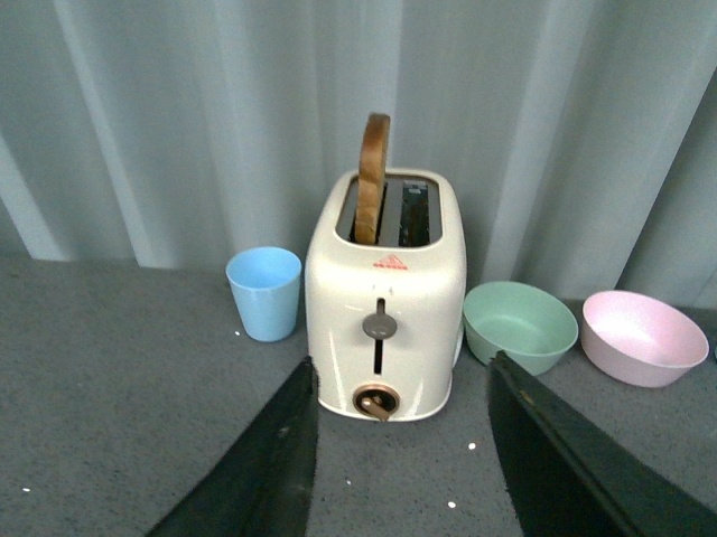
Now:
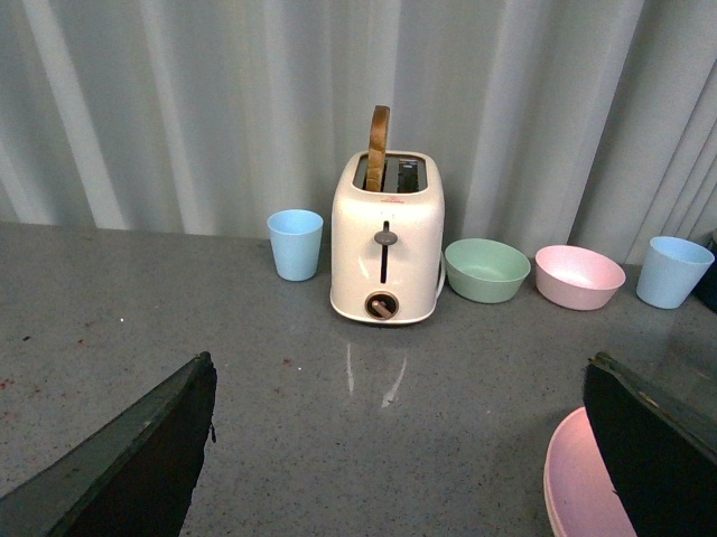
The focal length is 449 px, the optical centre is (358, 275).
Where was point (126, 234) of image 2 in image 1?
[62, 268]
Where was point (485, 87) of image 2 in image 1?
[522, 84]
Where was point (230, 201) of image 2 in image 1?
[190, 227]
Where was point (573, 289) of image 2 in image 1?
[637, 364]
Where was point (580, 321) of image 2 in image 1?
[646, 405]
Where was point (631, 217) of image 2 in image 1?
[708, 253]
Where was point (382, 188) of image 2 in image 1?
[379, 229]
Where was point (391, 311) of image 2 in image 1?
[389, 409]
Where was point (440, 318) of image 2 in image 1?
[456, 401]
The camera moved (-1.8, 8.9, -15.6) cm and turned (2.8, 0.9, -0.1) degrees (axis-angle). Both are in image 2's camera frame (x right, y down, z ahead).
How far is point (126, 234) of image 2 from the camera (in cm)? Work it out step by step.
In image 1: (62, 268)
Lens distortion: small
Corrected for the turn = (62, 268) rotated by (-2.8, -0.9, 0.1) degrees = (52, 289)
Shift in x = 52 - 126 = -74 px
Pixels from centre = 52 - 358 = -306 px
Depth = (focal length · move right - pixels from centre · move ahead) / shift = (449 · (-1.8) - (-306) · (-15.6)) / (-74) = (-808.2 - 4773.6) / (-74) = -5581.8 / (-74) = 75.4 cm
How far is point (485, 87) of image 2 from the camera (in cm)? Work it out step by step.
In image 1: (522, 84)
Lens distortion: small
Corrected for the turn = (522, 84) rotated by (-2.8, -0.9, 0.1) degrees = (511, 111)
Shift in x = 511 - 485 = 26 px
Pixels from centre = 511 - 358 = 153 px
Depth = (focal length · move right - pixels from centre · move ahead) / shift = (449 · (-1.8) - 153 · (-15.6)) / 26 = (-808.2 - (-2386.8)) / 26 = 1578.6 / 26 = 60.7 cm
